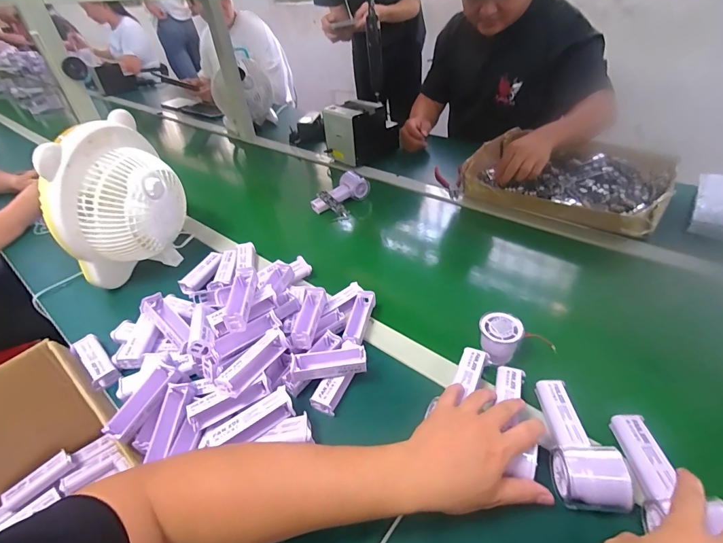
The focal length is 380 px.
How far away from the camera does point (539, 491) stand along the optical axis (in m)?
0.373

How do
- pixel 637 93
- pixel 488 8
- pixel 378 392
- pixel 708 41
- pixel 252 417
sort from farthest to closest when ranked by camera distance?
pixel 637 93
pixel 708 41
pixel 488 8
pixel 378 392
pixel 252 417

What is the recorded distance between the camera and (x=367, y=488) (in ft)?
1.120

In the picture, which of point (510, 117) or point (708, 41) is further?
point (708, 41)

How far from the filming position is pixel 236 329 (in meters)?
0.512

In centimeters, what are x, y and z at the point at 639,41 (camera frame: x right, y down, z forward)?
(115.6, -95.8, 155.2)

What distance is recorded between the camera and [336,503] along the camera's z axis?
13.24 inches

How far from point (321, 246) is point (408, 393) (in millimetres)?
1625

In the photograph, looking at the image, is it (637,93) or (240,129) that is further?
(637,93)

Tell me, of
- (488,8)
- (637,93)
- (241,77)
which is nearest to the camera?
(488,8)

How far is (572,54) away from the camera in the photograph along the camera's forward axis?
963mm

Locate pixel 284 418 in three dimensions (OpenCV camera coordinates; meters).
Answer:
(-0.095, 0.181, 0.477)

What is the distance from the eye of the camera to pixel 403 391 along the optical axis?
517 millimetres

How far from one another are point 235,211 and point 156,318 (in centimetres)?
146.2

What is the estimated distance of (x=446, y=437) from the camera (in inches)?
14.66

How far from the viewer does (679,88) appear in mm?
1528

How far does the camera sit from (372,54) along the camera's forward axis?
111.2 centimetres

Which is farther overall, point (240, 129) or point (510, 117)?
point (240, 129)

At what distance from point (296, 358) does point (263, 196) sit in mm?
1524

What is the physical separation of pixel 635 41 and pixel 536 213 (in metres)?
1.387

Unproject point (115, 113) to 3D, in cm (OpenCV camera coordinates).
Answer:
(-45.0, -28.9, 69.2)

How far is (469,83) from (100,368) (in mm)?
1267

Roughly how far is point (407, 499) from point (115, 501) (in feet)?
0.765
